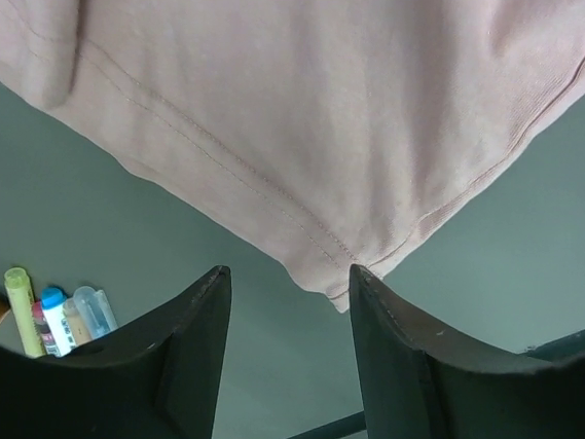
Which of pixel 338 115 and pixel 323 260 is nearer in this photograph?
pixel 338 115

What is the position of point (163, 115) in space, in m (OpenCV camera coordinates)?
(-0.048, -0.039, 0.150)

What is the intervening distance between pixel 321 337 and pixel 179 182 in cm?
10.5

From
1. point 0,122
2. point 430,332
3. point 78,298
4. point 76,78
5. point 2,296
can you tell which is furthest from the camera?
point 2,296

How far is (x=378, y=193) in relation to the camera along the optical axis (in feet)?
0.494

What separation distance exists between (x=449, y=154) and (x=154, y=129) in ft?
0.354

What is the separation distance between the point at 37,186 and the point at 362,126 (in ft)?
0.498

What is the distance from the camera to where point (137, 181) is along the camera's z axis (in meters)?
0.173

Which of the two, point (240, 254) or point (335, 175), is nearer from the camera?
point (335, 175)

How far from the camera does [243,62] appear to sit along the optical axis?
0.447ft

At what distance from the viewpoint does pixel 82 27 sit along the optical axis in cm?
13.9

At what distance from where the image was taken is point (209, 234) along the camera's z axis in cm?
18.2

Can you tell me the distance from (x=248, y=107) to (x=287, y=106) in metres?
0.014

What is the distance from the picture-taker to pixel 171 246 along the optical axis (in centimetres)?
19.0

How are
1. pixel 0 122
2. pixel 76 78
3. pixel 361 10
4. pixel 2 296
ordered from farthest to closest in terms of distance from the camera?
pixel 2 296 > pixel 0 122 > pixel 76 78 > pixel 361 10

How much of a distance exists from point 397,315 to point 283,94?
8.4 cm

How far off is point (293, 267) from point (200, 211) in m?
0.047

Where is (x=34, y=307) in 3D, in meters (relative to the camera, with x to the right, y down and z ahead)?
(-0.147, 0.050, 0.224)

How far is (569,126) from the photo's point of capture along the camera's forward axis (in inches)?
5.14

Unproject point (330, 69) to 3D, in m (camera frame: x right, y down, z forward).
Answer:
(0.012, -0.049, 0.132)

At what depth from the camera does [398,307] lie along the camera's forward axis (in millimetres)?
101

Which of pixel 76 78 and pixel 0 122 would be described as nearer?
pixel 76 78

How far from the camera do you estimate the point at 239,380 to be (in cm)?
23.8
